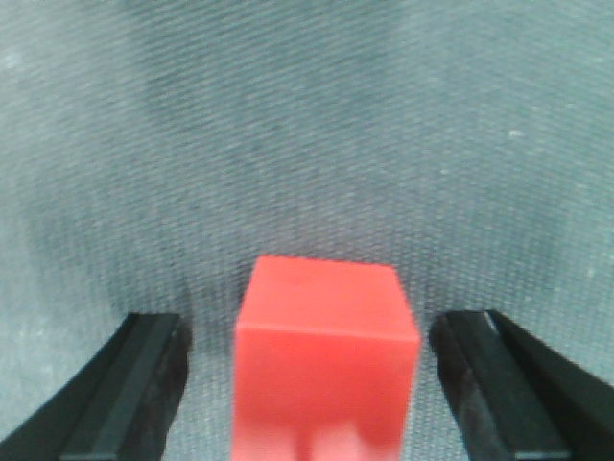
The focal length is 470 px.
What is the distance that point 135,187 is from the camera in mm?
120

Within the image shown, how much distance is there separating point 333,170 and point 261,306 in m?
0.037

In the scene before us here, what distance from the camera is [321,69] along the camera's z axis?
0.108 m

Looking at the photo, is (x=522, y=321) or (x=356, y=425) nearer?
(x=356, y=425)

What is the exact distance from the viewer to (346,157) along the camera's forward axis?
0.373 ft

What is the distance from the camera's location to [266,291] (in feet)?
0.347

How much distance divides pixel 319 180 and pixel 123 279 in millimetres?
60

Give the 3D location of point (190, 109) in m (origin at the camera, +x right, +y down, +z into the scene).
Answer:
(-0.028, -0.025, 0.114)

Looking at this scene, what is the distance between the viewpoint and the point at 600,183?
0.373ft

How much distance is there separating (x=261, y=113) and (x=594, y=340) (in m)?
0.105

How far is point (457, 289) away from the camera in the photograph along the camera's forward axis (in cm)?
12.3

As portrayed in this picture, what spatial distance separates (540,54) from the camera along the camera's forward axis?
0.345 feet

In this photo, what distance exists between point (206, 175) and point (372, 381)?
0.062m

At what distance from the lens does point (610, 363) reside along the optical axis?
0.129m

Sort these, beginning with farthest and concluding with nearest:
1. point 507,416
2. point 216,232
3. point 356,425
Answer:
point 216,232 > point 356,425 > point 507,416

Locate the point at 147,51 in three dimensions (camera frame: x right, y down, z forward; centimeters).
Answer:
(-3.7, -3.8, 11.0)

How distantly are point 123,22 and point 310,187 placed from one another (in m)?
0.057

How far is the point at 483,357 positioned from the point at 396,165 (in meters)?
0.047

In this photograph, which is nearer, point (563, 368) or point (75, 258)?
point (563, 368)

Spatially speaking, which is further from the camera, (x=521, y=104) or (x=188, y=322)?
(x=188, y=322)

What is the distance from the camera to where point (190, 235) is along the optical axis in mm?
123

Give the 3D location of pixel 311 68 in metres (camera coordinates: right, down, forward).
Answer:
(0.001, -0.033, 0.108)

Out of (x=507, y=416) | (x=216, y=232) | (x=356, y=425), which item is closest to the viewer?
(x=507, y=416)
